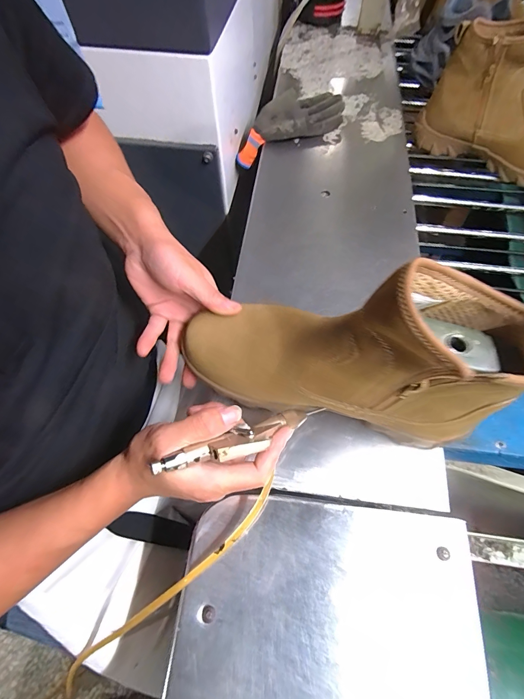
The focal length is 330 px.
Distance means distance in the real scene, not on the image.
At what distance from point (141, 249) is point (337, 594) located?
0.350 m

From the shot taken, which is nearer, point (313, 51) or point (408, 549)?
point (408, 549)

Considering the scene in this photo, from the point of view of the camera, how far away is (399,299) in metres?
0.185

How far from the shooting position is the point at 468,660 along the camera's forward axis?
24.5 cm

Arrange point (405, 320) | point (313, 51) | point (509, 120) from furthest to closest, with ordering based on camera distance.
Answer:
point (313, 51), point (509, 120), point (405, 320)

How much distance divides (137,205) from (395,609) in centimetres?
42.9

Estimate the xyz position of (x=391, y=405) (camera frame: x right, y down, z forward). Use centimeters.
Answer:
(10.3, 4.4, 26.5)

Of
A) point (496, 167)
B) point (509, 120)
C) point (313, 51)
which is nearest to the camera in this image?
point (509, 120)

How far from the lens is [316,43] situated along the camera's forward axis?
768 mm

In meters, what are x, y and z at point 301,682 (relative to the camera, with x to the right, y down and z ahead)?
(0.029, 0.244, 0.244)

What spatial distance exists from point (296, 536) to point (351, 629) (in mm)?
75

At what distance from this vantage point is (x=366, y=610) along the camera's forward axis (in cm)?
26.7

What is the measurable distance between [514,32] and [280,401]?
0.609 metres

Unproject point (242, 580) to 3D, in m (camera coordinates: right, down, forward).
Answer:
(-0.016, 0.192, 0.277)

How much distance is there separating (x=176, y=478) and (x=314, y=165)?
0.516 meters

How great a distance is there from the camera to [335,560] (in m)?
0.283

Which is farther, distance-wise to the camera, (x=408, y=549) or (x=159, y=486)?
(x=408, y=549)

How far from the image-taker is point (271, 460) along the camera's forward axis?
25.4cm

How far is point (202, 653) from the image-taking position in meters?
0.254

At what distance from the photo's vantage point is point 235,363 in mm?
310

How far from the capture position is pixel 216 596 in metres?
0.273

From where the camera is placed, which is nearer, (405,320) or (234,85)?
(405,320)

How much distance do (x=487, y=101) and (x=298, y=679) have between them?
75.9 cm
